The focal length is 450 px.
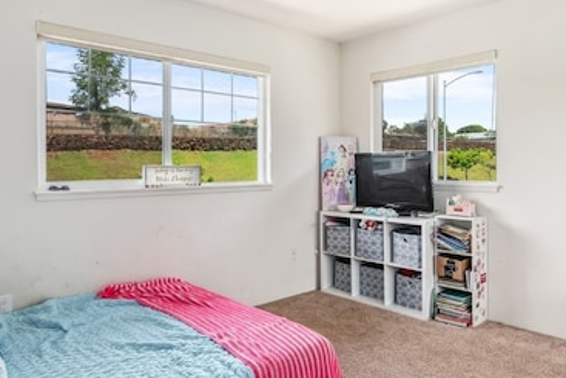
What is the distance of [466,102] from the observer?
3639 mm

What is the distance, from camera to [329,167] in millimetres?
4295

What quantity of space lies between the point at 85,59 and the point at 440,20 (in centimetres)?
281

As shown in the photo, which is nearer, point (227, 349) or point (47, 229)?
point (227, 349)

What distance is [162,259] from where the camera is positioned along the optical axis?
332 cm

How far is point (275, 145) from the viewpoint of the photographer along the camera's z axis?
400 cm

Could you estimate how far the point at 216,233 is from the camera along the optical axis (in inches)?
142

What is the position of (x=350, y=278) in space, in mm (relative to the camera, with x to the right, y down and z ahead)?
(635, 820, 4160)

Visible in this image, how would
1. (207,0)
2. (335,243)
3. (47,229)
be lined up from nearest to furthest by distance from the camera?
(47,229) < (207,0) < (335,243)

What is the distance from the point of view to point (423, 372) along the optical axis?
8.68 feet

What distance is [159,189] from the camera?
3.27 metres

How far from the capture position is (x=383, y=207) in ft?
12.9

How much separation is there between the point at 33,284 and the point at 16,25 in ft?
5.11

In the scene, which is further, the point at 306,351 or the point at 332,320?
the point at 332,320

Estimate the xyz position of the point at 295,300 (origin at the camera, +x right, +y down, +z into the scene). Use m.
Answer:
(0.12, 0.99, 4.05)

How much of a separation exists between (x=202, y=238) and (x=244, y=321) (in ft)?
3.97

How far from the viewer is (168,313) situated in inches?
102

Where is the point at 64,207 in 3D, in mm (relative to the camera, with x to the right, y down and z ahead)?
(-1384, 111, 2883)

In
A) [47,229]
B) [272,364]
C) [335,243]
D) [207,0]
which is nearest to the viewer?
[272,364]

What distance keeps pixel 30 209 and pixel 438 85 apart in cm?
325

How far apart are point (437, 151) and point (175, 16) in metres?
2.43

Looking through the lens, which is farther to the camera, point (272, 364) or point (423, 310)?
point (423, 310)

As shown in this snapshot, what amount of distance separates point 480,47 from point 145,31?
256cm
